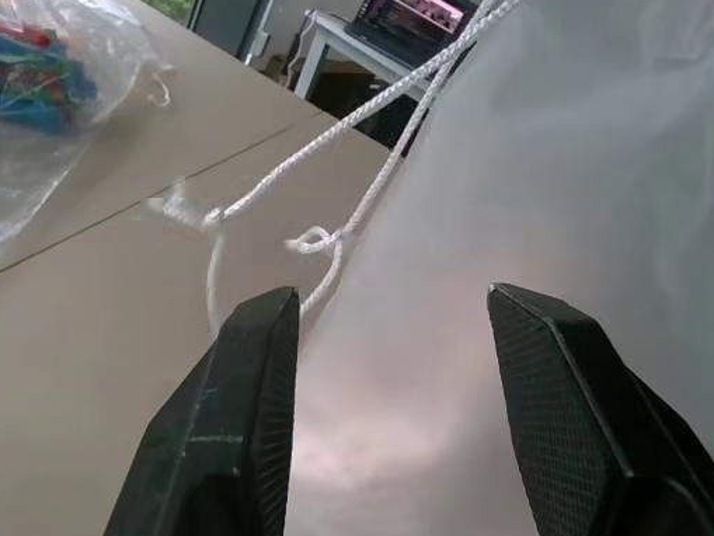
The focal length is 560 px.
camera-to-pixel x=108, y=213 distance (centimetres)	30.3
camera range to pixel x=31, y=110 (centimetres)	34.2
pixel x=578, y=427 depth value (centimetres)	6.7
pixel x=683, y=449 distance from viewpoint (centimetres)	6.2
